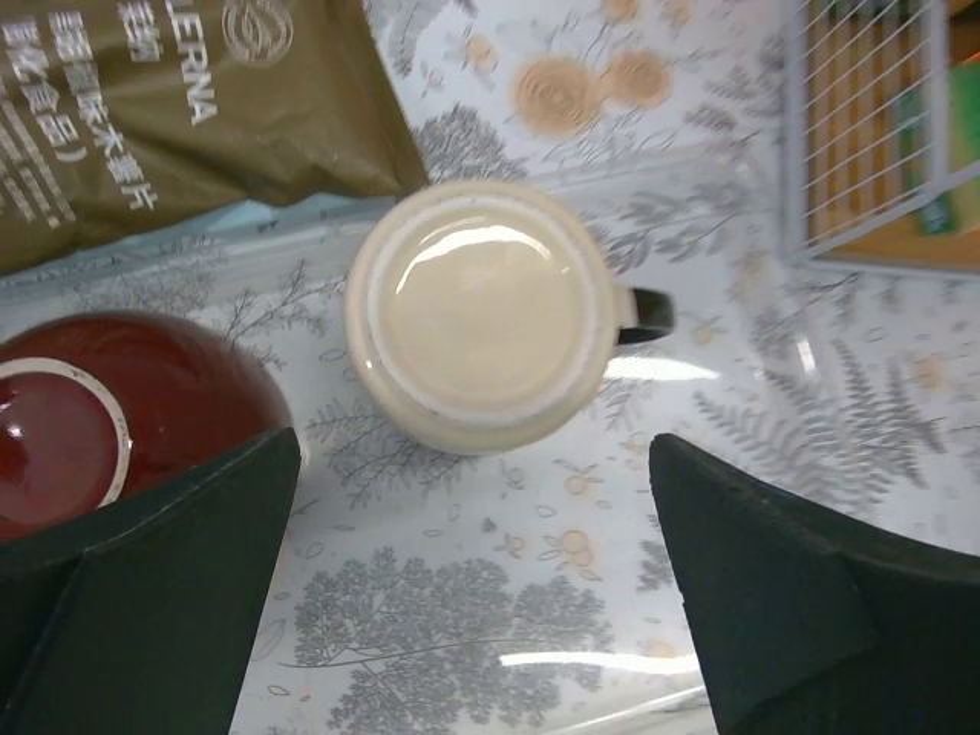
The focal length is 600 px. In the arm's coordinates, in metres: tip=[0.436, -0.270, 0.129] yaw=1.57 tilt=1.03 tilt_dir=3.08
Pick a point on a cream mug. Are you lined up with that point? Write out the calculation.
Cream mug: at (475, 314)
Spot straight below the gripper: (465, 447)
Offset right in the image ~ 0.003 m
Offset up in the image ~ 0.038 m
Image right, in the arm's axes = (cos(yaw), sin(yaw)) = (cos(1.57), sin(1.57)) = (0.001, 1.000)
Image up, in the arm's axes = (-sin(yaw), cos(yaw)) = (-1.000, 0.001)
Move = offset right * image right + offset up * image up = 0.003 * (0.001, 1.000) + 0.038 * (-1.000, 0.001) = (-0.038, 0.003) m
Target = tip + move = (0.436, -0.270) + (-0.038, 0.003) = (0.398, -0.267) m
Length of the move = sqrt((-0.038)**2 + 0.003**2) = 0.038 m
Lined up (within 0.02 m)? 0.038 >= 0.02, so no
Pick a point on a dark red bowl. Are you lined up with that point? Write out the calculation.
Dark red bowl: at (92, 414)
Spot straight below the gripper: (465, 447)
Offset right in the image ~ -0.105 m
Offset up in the image ~ 0.008 m
Image right, in the arm's axes = (cos(yaw), sin(yaw)) = (cos(1.57), sin(1.57)) = (0.001, 1.000)
Image up, in the arm's axes = (-sin(yaw), cos(yaw)) = (-1.000, 0.001)
Move = offset right * image right + offset up * image up = -0.105 * (0.001, 1.000) + 0.008 * (-1.000, 0.001) = (-0.008, -0.105) m
Target = tip + move = (0.436, -0.270) + (-0.008, -0.105) = (0.428, -0.375) m
Length of the move = sqrt((-0.008)**2 + (-0.105)**2) = 0.105 m
Lined up (within 0.02 m)? 0.105 >= 0.02, so no
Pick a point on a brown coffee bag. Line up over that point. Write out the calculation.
Brown coffee bag: at (184, 107)
Spot straight below the gripper: (465, 447)
Offset right in the image ~ -0.100 m
Offset up in the image ~ 0.122 m
Image right, in the arm's axes = (cos(yaw), sin(yaw)) = (cos(1.57), sin(1.57)) = (0.001, 1.000)
Image up, in the arm's axes = (-sin(yaw), cos(yaw)) = (-1.000, 0.001)
Move = offset right * image right + offset up * image up = -0.100 * (0.001, 1.000) + 0.122 * (-1.000, 0.001) = (-0.122, -0.100) m
Target = tip + move = (0.436, -0.270) + (-0.122, -0.100) = (0.314, -0.370) m
Length of the move = sqrt((-0.122)**2 + (-0.100)**2) = 0.158 m
Lined up before the move (within 0.02 m)? 0.158 >= 0.02, so no
